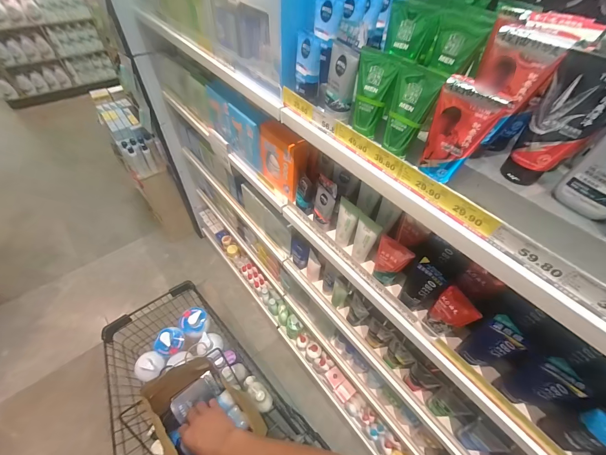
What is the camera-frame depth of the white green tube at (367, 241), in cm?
62.2
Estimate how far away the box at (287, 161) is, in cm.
74.5
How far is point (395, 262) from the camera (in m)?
0.567
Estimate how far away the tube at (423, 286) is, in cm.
55.1
